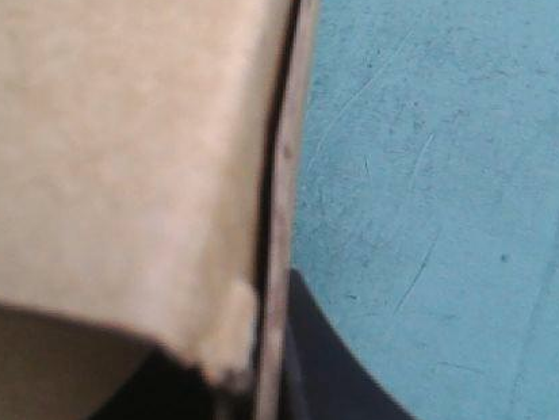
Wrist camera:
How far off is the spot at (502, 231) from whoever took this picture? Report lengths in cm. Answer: About 32.9 cm
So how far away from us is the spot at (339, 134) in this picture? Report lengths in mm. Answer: About 340 mm
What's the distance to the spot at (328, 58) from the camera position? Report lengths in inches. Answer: About 13.8 in
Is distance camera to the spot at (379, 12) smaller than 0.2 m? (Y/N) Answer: N
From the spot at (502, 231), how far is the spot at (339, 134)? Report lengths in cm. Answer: About 9.0 cm
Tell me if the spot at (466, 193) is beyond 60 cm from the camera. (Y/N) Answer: N
